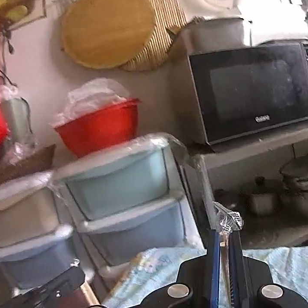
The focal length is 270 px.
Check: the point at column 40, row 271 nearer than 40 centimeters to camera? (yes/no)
no
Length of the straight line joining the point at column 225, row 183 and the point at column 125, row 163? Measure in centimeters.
54.9 centimeters
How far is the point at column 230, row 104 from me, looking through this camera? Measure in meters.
0.711 meters
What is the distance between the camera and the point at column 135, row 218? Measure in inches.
28.2 inches
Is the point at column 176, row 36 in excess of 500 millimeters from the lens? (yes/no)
yes
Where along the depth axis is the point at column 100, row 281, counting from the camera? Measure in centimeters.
81.3 centimeters
